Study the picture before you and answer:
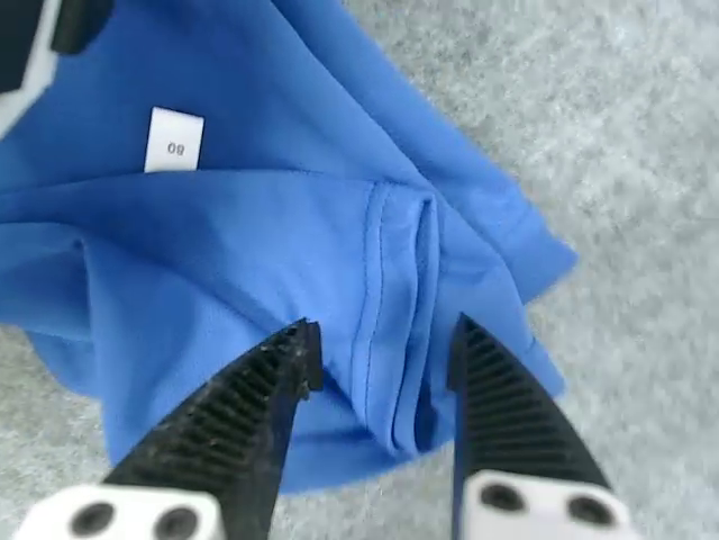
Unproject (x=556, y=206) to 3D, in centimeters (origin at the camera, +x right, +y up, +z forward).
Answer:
(6.5, 1.8, 16.5)

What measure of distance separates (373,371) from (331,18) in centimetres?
11.3

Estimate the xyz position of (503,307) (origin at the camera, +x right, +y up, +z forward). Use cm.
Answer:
(5.1, -1.5, 17.3)

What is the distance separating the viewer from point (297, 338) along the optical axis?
0.406 feet

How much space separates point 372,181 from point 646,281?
10.0 centimetres

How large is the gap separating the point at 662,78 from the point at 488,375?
107mm

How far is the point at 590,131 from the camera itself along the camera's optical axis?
155mm

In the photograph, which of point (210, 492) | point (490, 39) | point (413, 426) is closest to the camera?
point (210, 492)

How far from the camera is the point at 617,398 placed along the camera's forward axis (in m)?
0.193

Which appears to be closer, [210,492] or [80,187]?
[210,492]

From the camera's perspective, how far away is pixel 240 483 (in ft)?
0.269

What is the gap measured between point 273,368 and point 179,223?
0.253ft

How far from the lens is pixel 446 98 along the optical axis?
0.504 feet

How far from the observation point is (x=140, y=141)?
0.526 feet

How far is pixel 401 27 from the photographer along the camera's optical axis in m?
0.147

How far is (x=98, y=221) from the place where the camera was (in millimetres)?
168

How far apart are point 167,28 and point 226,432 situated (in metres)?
0.117

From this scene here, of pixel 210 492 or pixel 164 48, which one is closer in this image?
pixel 210 492

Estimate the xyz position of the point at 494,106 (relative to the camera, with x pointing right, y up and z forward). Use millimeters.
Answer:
(42, 47, 154)

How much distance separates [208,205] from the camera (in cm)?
16.5

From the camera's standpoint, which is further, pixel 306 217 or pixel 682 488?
pixel 682 488

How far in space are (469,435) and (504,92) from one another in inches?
4.13

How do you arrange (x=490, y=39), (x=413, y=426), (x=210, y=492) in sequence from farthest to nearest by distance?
(x=413, y=426)
(x=490, y=39)
(x=210, y=492)
